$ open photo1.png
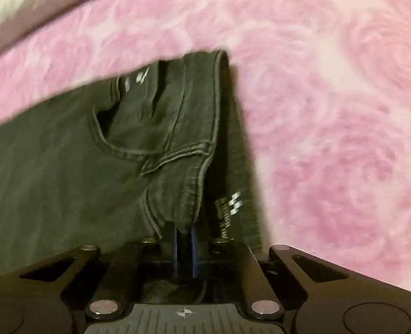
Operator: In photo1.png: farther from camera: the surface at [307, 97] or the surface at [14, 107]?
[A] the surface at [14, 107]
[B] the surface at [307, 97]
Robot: [A]
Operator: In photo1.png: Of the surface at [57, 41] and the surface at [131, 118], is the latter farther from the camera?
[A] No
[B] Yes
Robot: [A]
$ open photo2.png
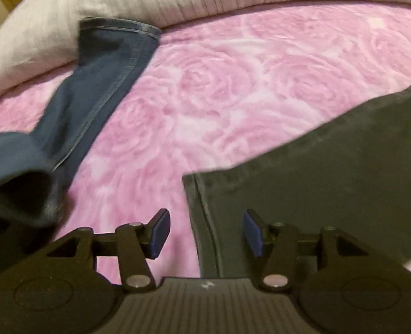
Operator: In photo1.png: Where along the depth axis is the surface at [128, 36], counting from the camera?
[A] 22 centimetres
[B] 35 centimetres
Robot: [B]
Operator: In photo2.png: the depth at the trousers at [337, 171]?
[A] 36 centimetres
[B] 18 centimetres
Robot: [B]
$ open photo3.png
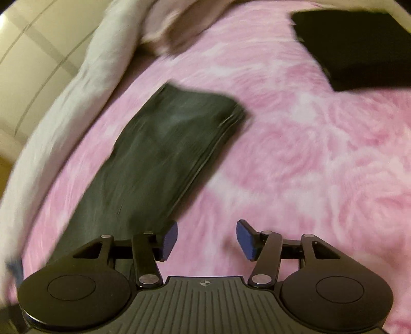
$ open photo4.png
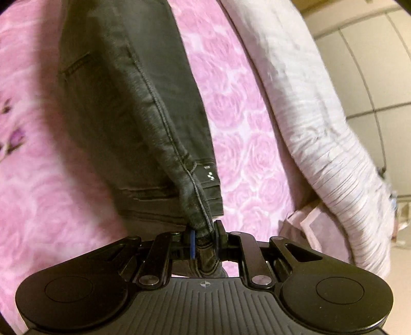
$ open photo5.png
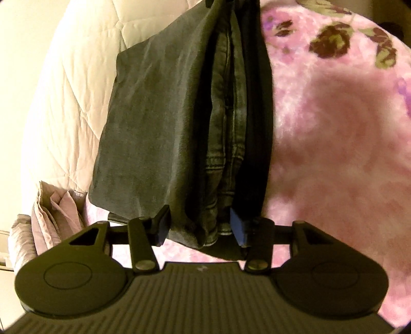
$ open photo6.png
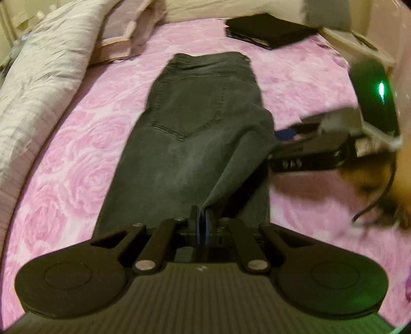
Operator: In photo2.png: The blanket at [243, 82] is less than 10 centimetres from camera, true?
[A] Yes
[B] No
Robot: [B]
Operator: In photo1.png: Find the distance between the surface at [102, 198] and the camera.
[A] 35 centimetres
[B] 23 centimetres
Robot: [B]
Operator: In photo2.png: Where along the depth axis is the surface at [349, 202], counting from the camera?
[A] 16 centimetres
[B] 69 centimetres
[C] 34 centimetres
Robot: [A]
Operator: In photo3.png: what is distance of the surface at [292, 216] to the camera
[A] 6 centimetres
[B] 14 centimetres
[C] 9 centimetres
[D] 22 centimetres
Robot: [D]
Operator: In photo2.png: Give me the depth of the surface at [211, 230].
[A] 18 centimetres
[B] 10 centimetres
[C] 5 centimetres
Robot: [A]
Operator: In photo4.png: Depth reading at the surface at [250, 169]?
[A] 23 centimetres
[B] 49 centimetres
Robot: [B]
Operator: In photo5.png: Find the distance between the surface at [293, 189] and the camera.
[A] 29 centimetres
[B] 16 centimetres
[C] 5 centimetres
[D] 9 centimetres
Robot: [B]
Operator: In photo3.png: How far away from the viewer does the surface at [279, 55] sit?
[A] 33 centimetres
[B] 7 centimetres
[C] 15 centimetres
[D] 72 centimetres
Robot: [A]
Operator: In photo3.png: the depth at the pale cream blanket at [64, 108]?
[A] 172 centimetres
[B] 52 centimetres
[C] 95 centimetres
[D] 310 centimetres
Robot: [B]
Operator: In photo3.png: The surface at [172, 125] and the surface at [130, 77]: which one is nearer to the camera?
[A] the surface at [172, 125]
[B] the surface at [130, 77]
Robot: [A]
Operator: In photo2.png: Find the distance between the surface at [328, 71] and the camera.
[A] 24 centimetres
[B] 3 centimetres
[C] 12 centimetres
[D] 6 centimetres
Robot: [A]
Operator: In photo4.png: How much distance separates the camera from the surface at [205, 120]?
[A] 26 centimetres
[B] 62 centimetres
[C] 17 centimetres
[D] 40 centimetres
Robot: [D]
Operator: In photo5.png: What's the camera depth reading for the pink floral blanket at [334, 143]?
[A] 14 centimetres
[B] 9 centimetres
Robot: [A]
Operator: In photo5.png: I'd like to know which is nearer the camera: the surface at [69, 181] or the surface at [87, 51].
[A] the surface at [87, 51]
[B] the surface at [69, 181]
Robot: [A]
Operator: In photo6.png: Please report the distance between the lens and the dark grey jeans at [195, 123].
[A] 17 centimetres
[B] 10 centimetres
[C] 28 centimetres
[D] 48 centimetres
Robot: [C]
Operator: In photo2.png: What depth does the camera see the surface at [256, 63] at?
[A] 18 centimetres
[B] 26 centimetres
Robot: [B]
